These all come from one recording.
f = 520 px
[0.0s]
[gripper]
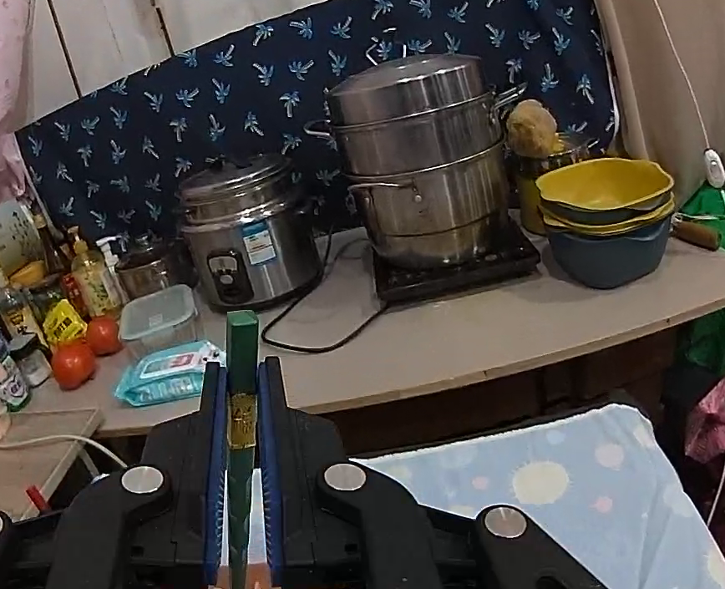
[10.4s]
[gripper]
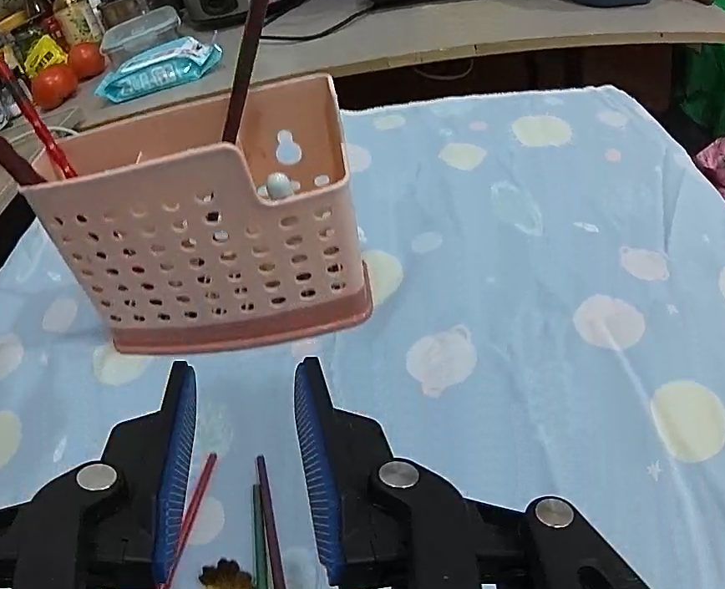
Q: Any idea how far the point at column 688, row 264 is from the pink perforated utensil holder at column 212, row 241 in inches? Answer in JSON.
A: {"value_in": 12.7}
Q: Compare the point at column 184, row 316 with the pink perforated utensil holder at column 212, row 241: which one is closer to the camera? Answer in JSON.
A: {"value": "pink perforated utensil holder at column 212, row 241"}
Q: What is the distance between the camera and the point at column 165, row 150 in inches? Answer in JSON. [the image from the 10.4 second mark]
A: {"value_in": 11.5}
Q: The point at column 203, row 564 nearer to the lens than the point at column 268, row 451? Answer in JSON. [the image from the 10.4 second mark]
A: {"value": true}
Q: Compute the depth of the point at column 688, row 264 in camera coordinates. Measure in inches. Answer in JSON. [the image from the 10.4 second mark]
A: {"value_in": 12.6}
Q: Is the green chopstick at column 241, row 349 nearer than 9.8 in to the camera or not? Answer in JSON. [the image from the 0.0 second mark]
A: {"value": true}
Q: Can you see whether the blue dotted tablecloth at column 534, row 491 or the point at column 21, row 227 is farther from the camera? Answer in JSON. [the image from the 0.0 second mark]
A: {"value": "point at column 21, row 227"}
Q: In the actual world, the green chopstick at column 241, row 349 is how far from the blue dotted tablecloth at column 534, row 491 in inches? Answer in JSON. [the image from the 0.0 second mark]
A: {"value_in": 18.5}
